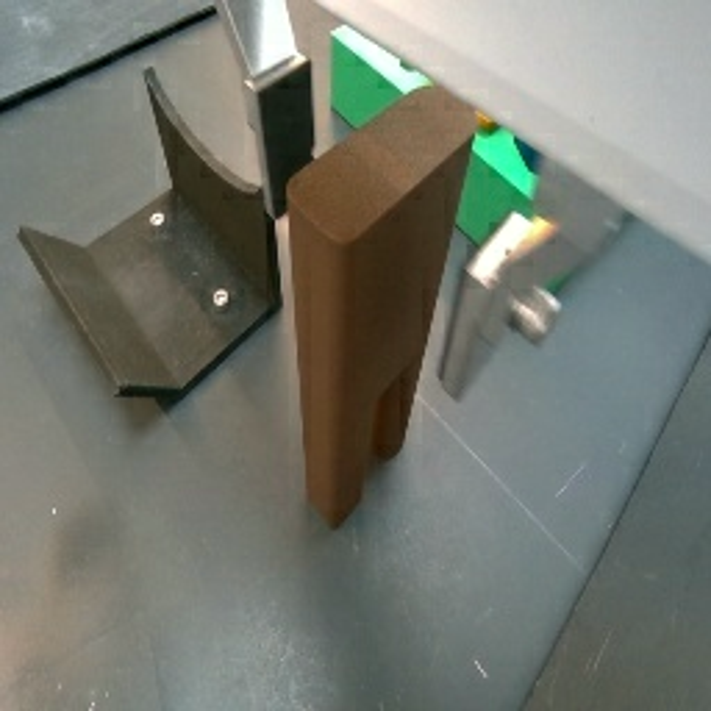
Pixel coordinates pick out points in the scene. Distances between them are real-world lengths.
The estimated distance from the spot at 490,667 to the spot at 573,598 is 5.2 centimeters.
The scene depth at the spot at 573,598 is 21.3 centimeters.
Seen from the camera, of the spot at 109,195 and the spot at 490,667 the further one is the spot at 109,195.
